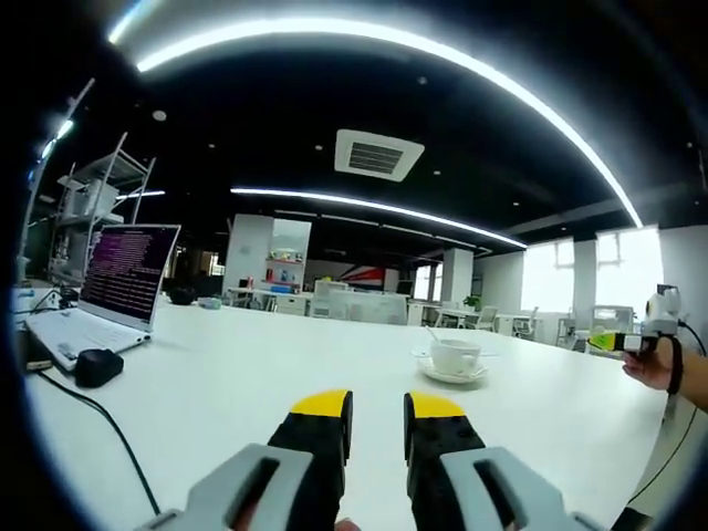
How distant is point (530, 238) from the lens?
14.425 ft

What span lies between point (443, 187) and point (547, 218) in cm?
219.8

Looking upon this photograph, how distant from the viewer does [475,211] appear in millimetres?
3793

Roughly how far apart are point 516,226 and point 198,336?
5.067m

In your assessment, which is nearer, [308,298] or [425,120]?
[425,120]

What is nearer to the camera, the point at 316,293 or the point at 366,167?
the point at 366,167

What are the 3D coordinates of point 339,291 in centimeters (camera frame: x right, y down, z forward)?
(-18.5, 2.7, 129.0)

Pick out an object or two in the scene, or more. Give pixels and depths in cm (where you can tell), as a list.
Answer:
- white table (254, 376): 31.1 cm
- open laptop (114, 285)
- spoon (431, 333)
- white cup (455, 354): 38.8 cm
- white saucer (448, 375): 38.6 cm
- black cable (118, 433)

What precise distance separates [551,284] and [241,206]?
702.5 cm

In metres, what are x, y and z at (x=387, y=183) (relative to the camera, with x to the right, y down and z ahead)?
(0.229, -1.550, 3.256)

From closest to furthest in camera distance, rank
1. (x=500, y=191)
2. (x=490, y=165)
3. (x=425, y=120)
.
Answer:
(x=425, y=120), (x=490, y=165), (x=500, y=191)

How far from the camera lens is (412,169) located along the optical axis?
2.799 m

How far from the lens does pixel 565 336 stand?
3.322 m

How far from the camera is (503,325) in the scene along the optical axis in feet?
12.200

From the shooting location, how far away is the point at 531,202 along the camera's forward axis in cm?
295.5

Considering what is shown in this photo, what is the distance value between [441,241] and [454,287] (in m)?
1.146

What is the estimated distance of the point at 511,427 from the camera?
217mm

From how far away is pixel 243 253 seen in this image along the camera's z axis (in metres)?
4.754
